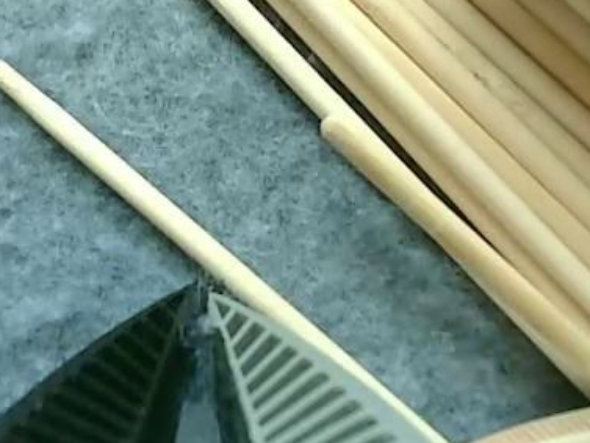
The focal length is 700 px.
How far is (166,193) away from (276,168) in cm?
2.2

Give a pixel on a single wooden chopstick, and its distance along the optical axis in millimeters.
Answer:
(118, 180), 134 millimeters

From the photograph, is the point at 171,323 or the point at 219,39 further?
the point at 219,39

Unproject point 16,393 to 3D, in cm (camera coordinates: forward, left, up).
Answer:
(13.5, 5.4, -3.3)

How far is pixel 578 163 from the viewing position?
13.6cm

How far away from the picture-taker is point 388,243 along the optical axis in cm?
13.7

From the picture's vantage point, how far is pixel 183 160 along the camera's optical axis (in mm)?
137

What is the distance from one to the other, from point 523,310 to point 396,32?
57 mm

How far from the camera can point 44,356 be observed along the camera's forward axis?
0.135 metres

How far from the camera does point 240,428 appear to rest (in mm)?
97

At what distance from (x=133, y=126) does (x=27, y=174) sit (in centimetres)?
2.3

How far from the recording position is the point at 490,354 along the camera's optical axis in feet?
0.447

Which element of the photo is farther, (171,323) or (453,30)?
(453,30)

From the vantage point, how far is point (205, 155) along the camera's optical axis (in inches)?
5.41

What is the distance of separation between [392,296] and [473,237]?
0.019 meters

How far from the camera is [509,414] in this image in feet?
0.445

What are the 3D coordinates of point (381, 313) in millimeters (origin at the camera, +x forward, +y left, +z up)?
(136, -16, -17)
